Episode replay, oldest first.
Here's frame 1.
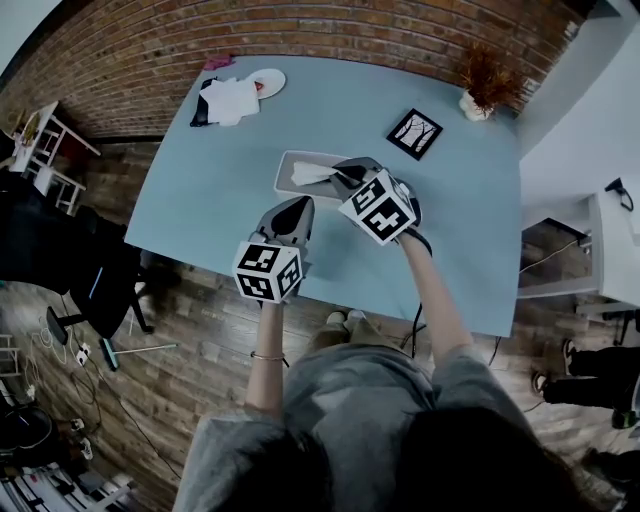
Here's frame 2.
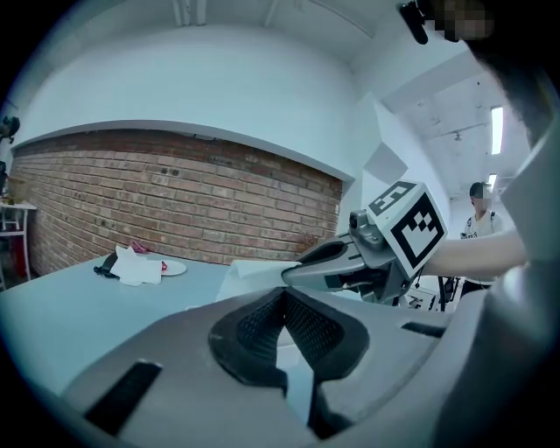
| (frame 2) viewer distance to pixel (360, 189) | 0.771 meters |
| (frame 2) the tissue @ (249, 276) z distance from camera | 0.154 meters |
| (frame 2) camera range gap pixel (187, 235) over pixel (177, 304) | 0.340 meters |
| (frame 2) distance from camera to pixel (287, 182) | 0.791 meters |
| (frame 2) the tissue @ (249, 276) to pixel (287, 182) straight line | 0.715 meters |
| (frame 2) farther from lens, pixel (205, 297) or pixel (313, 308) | pixel (205, 297) |
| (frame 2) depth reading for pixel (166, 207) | 0.566 meters |
